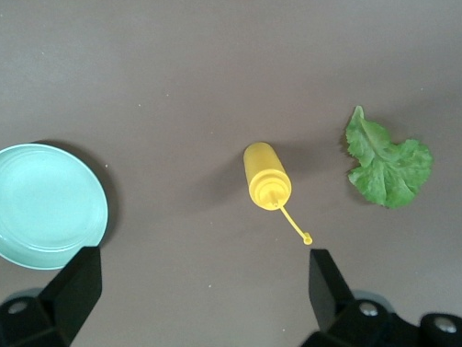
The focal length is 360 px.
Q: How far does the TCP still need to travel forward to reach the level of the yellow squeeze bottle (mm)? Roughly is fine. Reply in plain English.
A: Moving straight along its axis, the tool tip reaches the level of the yellow squeeze bottle after 221 millimeters.
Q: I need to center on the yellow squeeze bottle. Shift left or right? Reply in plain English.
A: Aligning the TCP with the yellow squeeze bottle requires a shift to the right.
